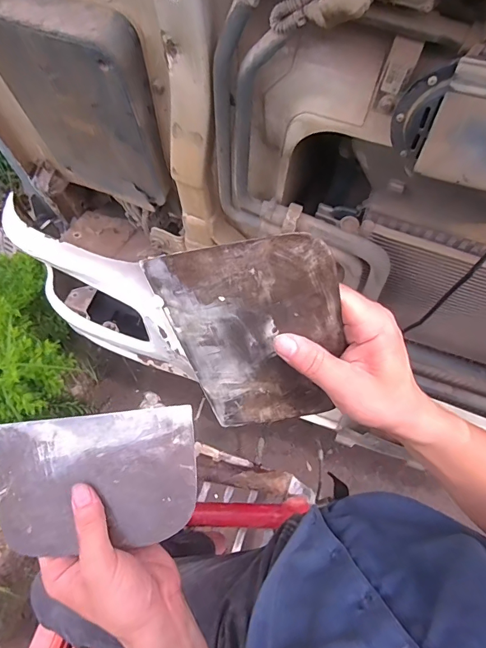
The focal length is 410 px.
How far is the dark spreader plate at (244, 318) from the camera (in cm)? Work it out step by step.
Edges: (154, 293), (336, 261)
Actual size ≈ 13.7 cm
Size in the image = √((336 − 154)² + (293 − 261)²) = 185 px
Distance from the camera = focal length × actual size ÷ size in the image = 410 × 13.7 ÷ 185 = 30.4 cm
